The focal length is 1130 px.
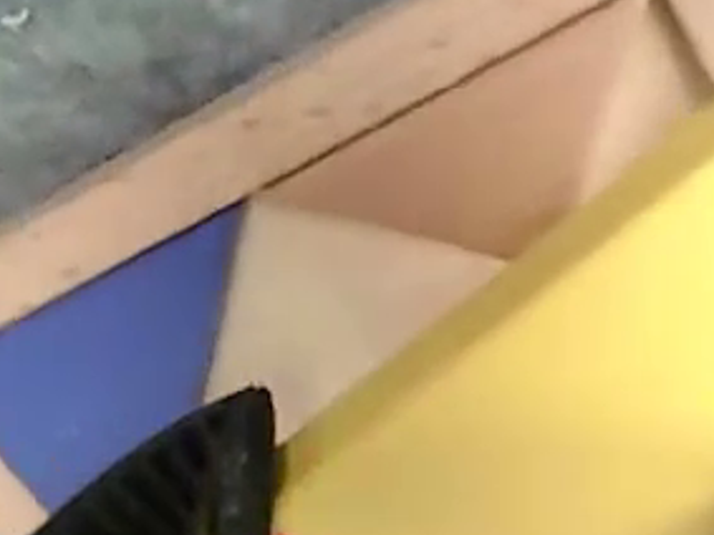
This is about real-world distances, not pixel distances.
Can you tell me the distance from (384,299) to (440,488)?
0.121ft

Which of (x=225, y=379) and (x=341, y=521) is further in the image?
(x=225, y=379)

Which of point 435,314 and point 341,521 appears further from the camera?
point 435,314

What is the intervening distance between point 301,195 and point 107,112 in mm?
26

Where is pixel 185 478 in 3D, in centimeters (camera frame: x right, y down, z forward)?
(-1.6, 2.0, 10.9)

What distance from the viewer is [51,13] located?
0.134 m

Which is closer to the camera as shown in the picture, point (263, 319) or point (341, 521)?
point (341, 521)

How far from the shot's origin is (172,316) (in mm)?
147

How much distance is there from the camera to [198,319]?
0.147 m

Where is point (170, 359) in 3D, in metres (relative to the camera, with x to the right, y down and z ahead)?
(-0.024, 0.012, 0.150)

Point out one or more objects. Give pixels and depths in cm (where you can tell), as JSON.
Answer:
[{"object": "wooden tray", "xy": [404, 66], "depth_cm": 12.7}, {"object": "yellow triangle", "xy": [584, 402]}]

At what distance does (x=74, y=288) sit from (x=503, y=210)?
0.180 ft

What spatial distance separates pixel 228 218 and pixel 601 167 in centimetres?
4.5

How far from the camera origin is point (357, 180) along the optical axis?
0.134m

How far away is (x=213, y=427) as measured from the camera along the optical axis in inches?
4.54

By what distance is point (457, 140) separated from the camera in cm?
13.0

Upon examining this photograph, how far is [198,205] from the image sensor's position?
13.8 centimetres

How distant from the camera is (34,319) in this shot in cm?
14.8
